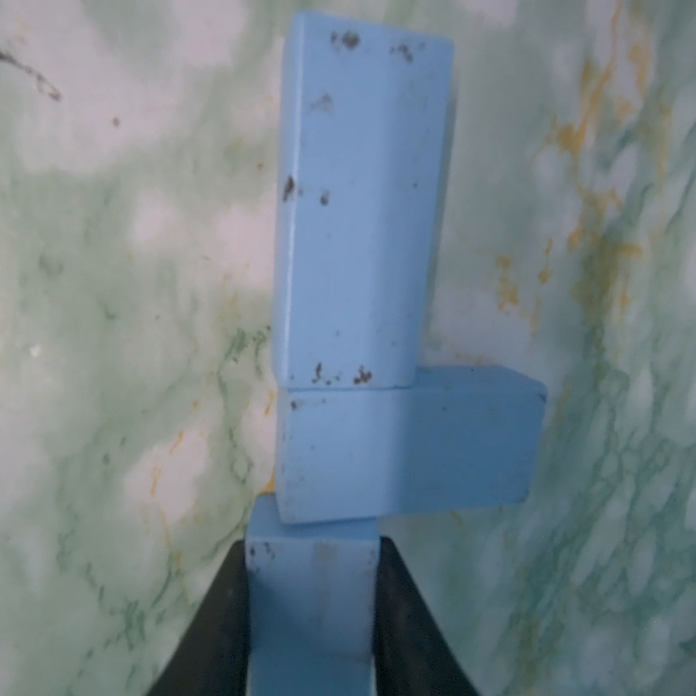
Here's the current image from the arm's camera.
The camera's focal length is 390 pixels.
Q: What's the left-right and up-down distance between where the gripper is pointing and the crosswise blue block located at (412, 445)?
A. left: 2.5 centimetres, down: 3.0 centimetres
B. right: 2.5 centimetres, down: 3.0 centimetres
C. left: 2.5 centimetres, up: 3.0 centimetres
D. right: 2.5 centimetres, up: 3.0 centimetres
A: D.
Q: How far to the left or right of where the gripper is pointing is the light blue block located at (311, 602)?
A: right: 0.3 centimetres
